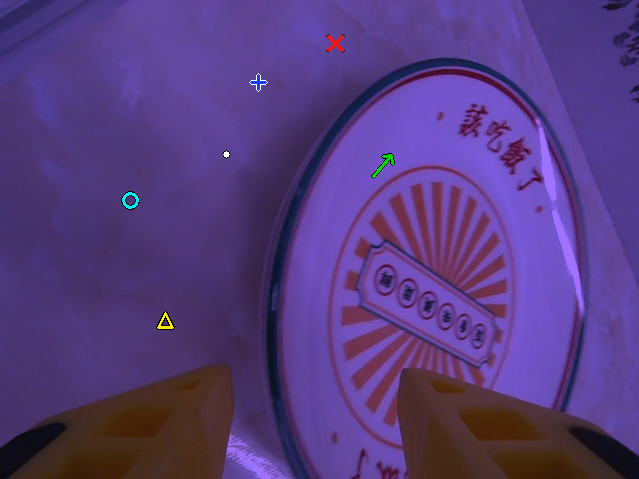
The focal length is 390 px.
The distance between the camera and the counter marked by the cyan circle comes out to 11.7 cm.
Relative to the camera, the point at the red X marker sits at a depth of 15.6 cm.
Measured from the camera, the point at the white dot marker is 13.3 cm away.
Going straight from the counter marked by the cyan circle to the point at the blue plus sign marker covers 6.0 cm.
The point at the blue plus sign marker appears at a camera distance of 13.8 cm.
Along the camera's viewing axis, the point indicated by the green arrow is 16.3 cm out.
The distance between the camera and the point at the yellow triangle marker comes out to 12.3 cm.
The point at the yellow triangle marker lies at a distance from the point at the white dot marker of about 5.8 cm.
